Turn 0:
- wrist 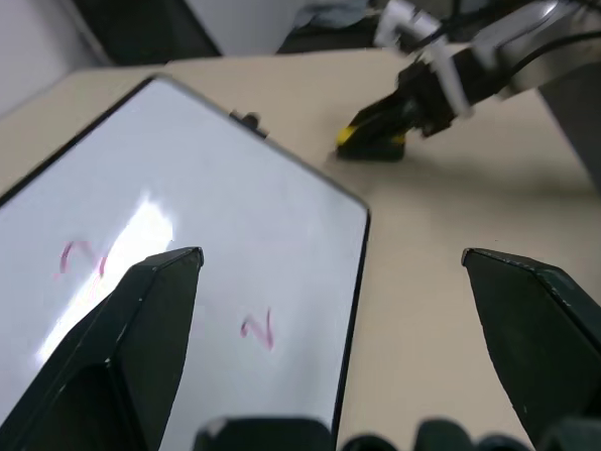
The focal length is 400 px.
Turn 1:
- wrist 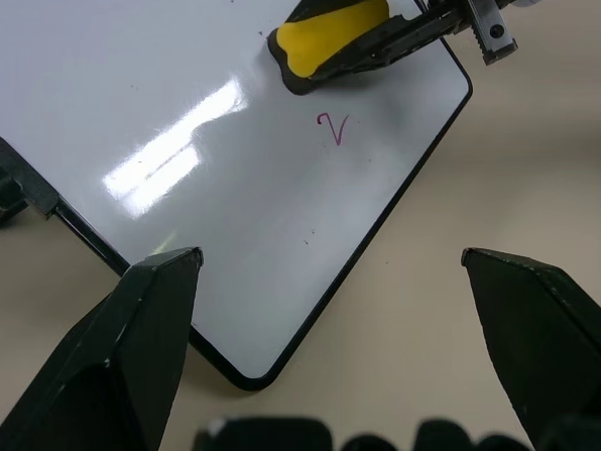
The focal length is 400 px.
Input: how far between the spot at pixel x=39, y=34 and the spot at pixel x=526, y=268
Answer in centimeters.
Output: about 17.5 cm
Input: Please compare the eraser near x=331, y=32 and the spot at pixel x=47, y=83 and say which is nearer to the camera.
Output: the spot at pixel x=47, y=83
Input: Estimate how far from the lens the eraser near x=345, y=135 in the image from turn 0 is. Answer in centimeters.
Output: about 39.5 cm
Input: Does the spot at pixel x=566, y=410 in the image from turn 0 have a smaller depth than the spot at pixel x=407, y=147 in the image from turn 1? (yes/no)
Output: yes
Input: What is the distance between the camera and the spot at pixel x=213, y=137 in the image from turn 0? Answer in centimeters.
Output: about 28.6 cm
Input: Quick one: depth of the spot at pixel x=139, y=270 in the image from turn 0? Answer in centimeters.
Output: about 7.7 cm
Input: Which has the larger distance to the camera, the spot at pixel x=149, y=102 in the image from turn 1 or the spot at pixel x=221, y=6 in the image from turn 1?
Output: the spot at pixel x=221, y=6 in the image from turn 1
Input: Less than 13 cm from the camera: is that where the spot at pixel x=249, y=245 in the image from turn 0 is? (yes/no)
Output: no
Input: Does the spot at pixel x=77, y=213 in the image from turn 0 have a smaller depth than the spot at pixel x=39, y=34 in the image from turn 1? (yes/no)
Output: no
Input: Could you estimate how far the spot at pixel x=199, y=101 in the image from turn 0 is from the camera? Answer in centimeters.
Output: about 30.1 cm
